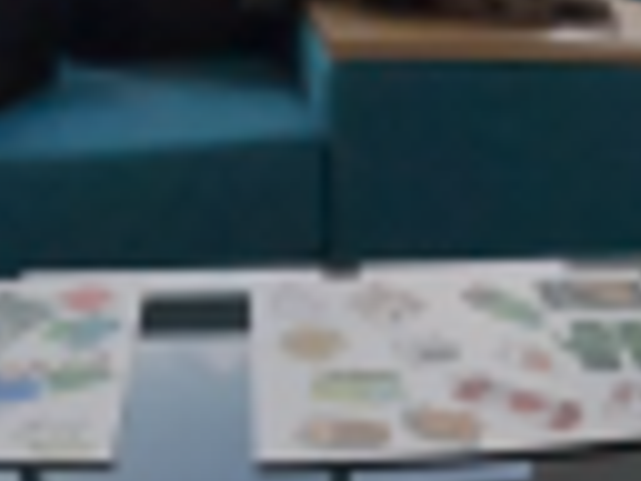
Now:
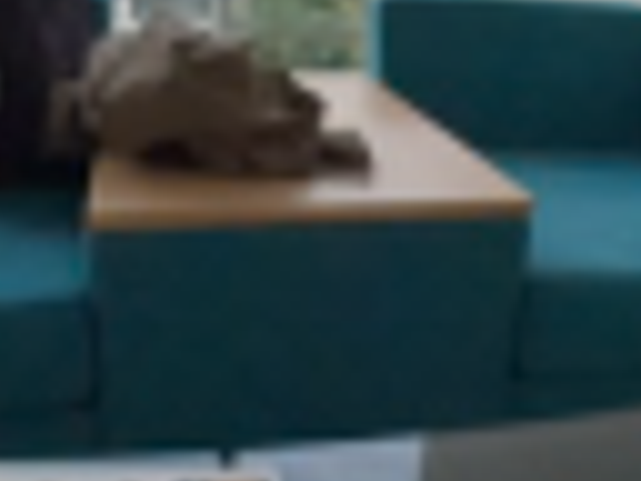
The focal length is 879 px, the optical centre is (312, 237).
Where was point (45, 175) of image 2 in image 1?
[237, 35]
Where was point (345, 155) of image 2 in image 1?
[584, 8]
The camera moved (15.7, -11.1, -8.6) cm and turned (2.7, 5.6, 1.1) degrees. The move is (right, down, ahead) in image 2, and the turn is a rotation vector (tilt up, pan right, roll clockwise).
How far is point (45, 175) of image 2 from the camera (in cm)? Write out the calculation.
In image 1: (237, 35)
Lens distortion: too large to triangulate
Estimated depth ≈ 121.6 cm
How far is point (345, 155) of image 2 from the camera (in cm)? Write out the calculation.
In image 1: (584, 8)
Lens distortion: too large to triangulate
Estimated depth ≈ 98.8 cm
